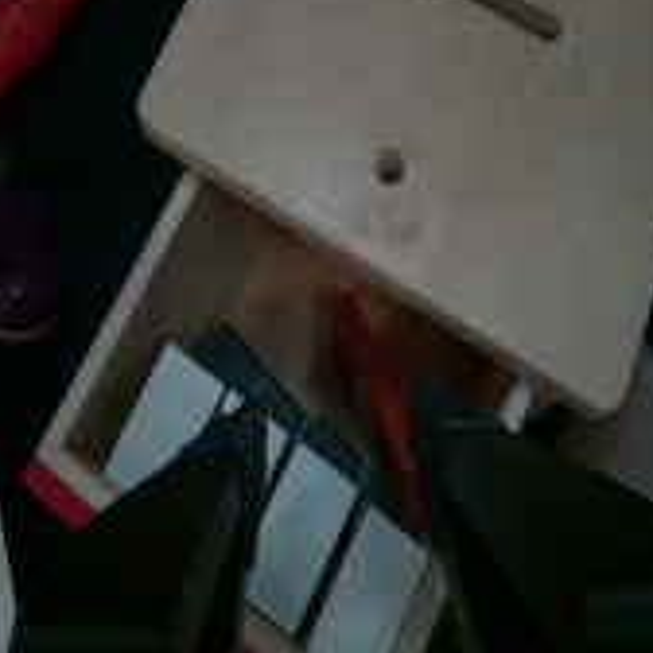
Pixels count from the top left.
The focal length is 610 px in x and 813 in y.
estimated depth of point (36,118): 30.2cm
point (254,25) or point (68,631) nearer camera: point (68,631)
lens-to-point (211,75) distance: 17.9cm
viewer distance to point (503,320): 16.6cm
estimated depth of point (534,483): 9.4cm
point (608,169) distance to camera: 17.6cm
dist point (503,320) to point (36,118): 24.8cm
